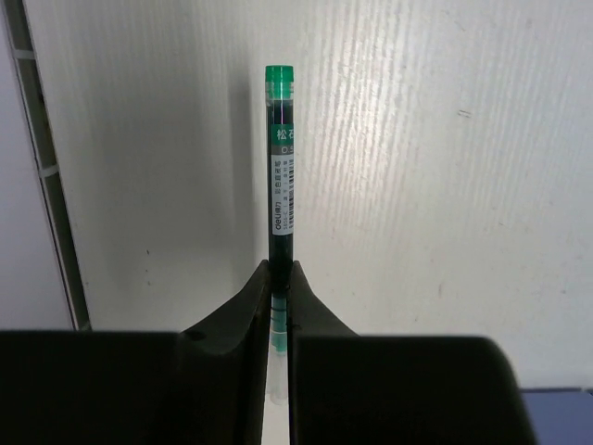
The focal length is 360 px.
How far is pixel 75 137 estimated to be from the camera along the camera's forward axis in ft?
0.565

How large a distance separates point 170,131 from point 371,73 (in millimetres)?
100

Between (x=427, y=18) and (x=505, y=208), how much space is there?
0.110m

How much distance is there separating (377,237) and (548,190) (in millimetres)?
99

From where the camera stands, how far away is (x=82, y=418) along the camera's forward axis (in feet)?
0.095

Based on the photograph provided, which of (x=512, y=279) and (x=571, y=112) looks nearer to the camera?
(x=571, y=112)

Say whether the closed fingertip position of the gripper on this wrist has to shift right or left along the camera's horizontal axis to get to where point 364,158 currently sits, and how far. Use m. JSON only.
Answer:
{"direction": "right", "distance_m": 0.041}

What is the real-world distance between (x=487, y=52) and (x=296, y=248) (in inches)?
5.37

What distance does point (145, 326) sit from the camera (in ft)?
0.704

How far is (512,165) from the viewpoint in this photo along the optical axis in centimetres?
19.4

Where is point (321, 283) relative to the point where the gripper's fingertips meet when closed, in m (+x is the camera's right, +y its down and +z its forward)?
(0.020, 0.016, 0.063)

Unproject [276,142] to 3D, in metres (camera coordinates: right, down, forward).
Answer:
(-0.007, -0.030, 0.125)

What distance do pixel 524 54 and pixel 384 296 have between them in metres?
0.145

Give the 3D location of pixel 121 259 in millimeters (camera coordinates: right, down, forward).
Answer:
(-96, 17, 198)

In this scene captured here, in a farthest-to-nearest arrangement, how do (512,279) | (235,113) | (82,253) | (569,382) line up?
(569,382), (512,279), (82,253), (235,113)

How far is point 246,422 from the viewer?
72 millimetres

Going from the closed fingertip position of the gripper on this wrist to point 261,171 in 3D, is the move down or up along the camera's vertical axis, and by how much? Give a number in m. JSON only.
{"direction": "up", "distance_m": 0.045}

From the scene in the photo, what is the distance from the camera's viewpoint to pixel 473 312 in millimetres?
229

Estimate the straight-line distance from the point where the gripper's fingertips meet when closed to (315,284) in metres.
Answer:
0.067

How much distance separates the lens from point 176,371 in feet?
0.132

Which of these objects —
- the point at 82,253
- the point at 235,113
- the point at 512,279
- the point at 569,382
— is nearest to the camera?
the point at 235,113

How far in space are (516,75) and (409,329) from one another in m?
0.154

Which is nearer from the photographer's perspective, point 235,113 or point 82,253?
point 235,113

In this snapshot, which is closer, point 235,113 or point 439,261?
point 235,113

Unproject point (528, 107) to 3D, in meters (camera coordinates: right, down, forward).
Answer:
(0.118, -0.062, 0.183)

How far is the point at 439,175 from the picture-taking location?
0.193 m

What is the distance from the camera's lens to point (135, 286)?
0.204m
